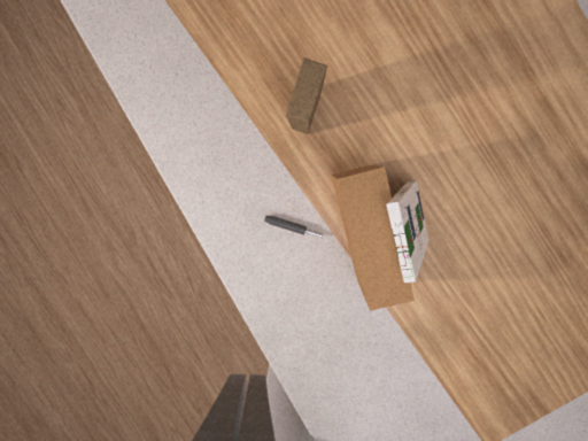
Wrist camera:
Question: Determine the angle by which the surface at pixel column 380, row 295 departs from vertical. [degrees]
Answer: 90 degrees

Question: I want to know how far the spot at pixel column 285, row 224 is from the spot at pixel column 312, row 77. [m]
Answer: 0.15 metres

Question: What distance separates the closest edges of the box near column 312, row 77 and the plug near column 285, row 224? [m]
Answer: 0.08 metres

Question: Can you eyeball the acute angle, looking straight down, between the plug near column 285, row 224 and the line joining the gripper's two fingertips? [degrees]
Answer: 15 degrees

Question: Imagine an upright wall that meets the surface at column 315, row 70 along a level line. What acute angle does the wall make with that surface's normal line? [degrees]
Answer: 0 degrees

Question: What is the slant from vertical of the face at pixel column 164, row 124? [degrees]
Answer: 90 degrees

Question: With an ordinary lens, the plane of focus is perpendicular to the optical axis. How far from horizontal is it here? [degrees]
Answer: 10 degrees

